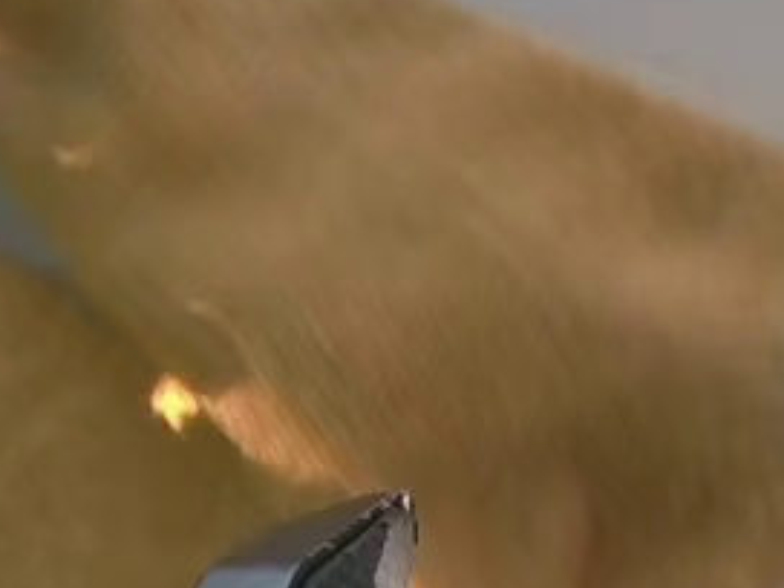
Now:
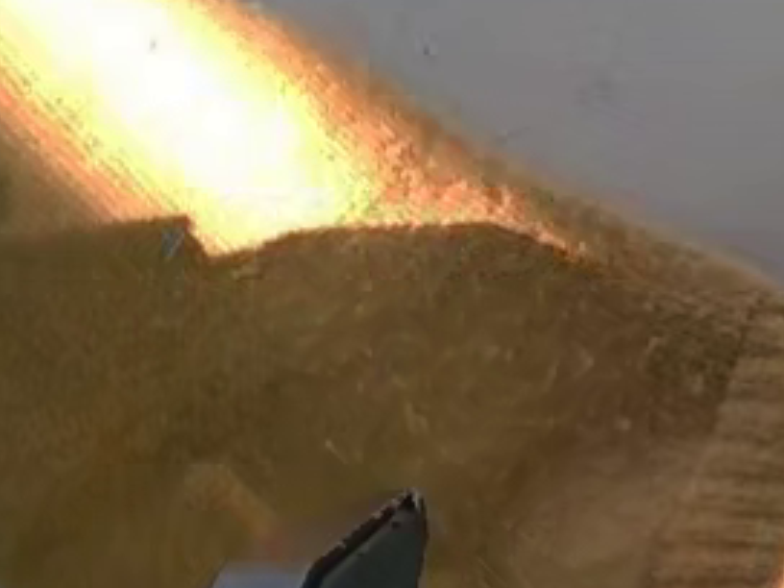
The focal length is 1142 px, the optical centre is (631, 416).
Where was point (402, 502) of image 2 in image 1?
on the gripper
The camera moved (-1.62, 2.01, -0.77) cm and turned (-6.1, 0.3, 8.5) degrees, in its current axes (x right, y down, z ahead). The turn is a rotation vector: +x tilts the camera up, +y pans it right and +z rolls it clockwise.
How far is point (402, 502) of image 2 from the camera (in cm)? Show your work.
In image 1: it moves with the camera, so can't triangulate
Estimated depth ≈ 10.1 cm
